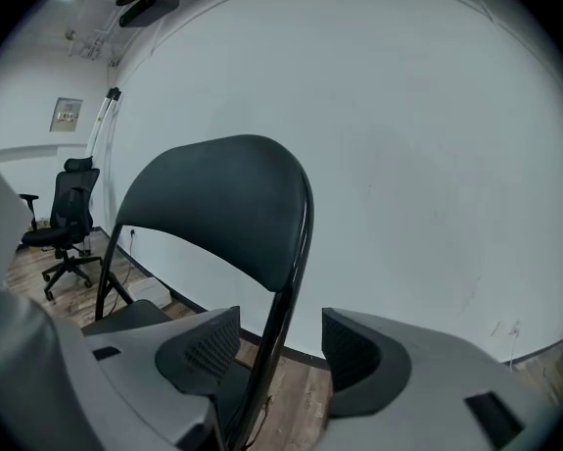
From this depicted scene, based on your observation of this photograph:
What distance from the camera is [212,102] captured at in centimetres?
44.9

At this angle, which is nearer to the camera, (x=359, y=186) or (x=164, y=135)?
(x=359, y=186)

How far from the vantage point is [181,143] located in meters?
0.521

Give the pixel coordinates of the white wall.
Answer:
(420, 159)

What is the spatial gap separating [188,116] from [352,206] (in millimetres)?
733

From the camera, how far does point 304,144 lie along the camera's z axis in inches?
15.30

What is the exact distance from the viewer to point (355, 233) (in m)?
0.387

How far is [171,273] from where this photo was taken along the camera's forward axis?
0.685m

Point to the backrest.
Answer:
[224, 208]

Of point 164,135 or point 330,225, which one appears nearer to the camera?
point 330,225

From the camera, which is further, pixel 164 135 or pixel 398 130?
pixel 164 135

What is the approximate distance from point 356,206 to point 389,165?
0.143 metres

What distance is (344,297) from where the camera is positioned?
419 millimetres

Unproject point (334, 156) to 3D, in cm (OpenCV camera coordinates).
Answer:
(14.3, -18.7, 37.3)

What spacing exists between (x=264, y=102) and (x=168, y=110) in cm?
56.2

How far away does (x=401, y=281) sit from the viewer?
36.0 centimetres

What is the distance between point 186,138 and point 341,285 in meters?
0.808

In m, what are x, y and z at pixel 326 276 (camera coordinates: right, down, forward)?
(0.139, 0.157, 0.429)

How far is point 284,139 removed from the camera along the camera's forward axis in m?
0.401

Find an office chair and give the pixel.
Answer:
(57, 227)
